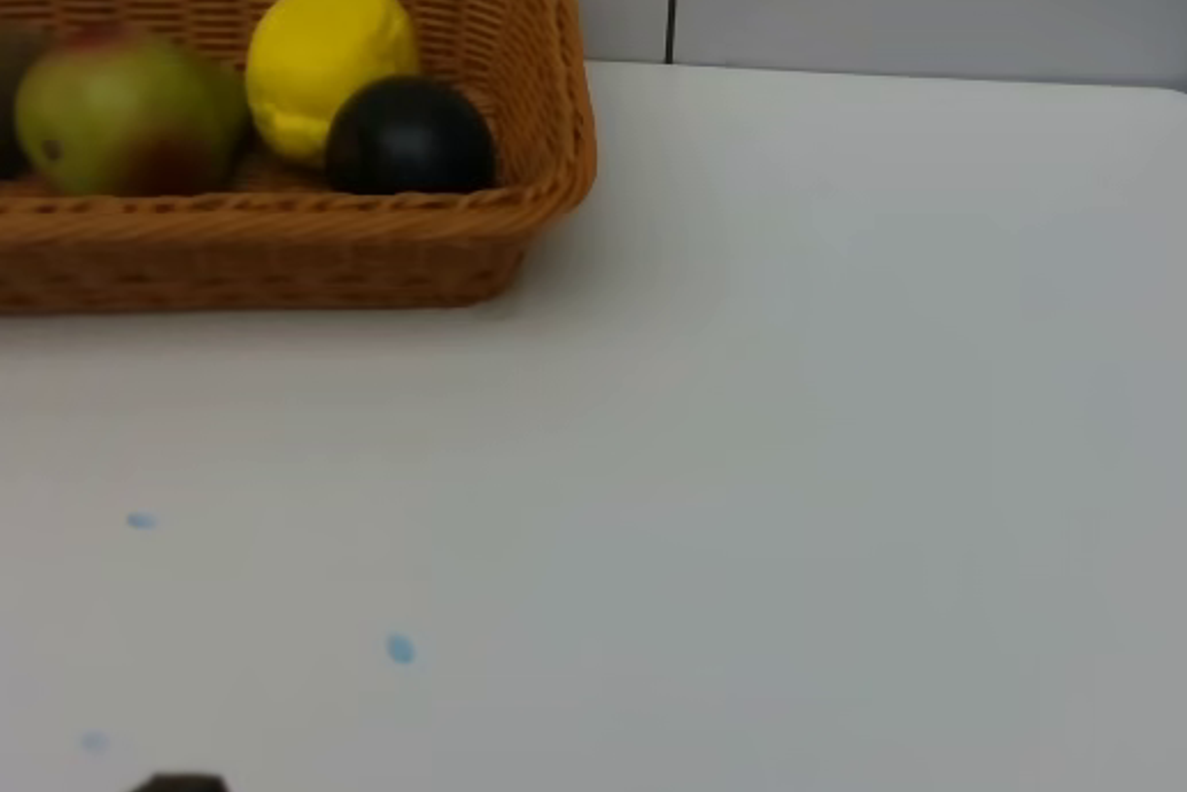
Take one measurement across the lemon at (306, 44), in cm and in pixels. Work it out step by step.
Actual size ≈ 4.8 cm
Opposite edges: (272, 8), (353, 93)
Size in pixels = √((353 - 272)² + (93 - 8)²) = 117 px
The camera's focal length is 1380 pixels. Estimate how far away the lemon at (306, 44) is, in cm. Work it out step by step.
Depth = focal length · actual size / size in pixels = 1380 · 4.8 / 117 = 56.6 cm
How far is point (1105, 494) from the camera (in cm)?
51.5
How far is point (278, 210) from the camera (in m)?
0.476
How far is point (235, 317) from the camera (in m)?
0.539
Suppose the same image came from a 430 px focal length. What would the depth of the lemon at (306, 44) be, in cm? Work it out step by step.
Depth = focal length · actual size / size in pixels = 430 · 4.8 / 117 = 17.6 cm
